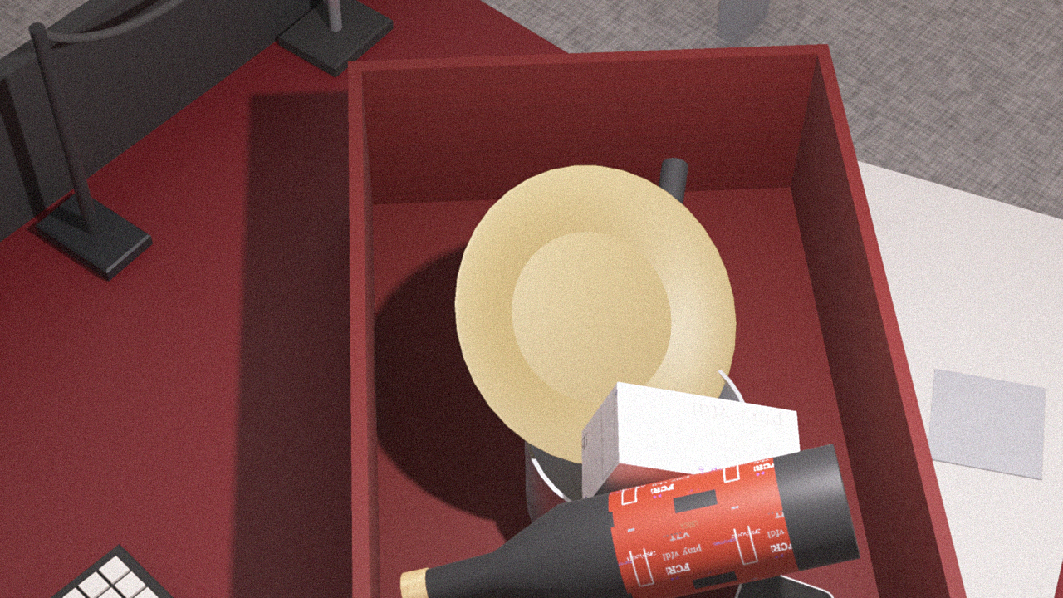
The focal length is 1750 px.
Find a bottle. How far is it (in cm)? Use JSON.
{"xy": [668, 536], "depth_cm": 111.6}
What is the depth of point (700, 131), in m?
1.517
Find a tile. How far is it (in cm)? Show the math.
Position in the image: (987, 423)
Opposite edges: (931, 414), (1043, 434)
Span in pixels = √((1043 - 931)² + (434 - 414)²) = 114 px
True span ≈ 9.1 cm
Depth = focal length · true span / span in pixels = 1750 · 9.1 / 114 = 139.7 cm
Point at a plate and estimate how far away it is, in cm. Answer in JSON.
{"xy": [590, 301], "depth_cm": 132.3}
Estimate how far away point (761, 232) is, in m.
1.550
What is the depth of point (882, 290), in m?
1.298
